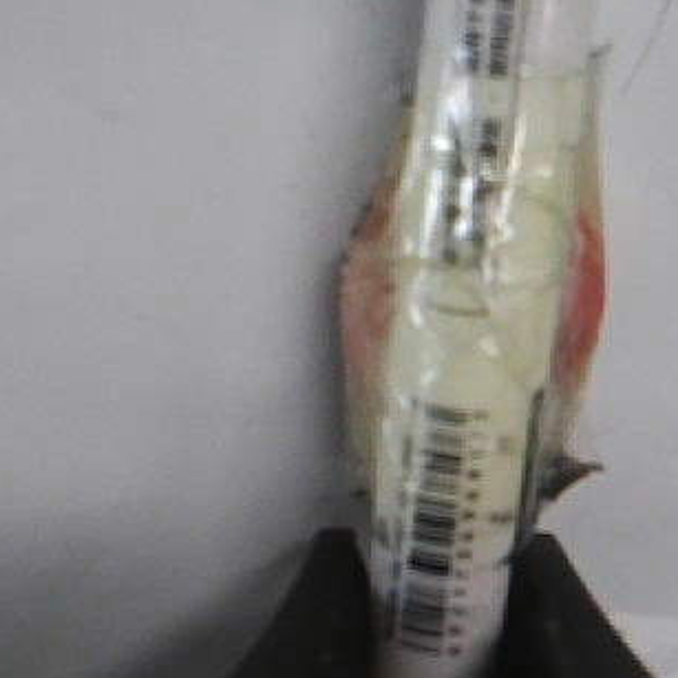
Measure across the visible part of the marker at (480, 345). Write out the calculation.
Actual size ≈ 2.5 cm
Edges: (343, 343), (595, 348)
Size in pixels = √((595 − 343)² + (348 − 343)²) = 252 px
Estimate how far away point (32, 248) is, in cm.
11.0
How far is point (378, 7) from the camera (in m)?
0.108
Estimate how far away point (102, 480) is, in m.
0.120
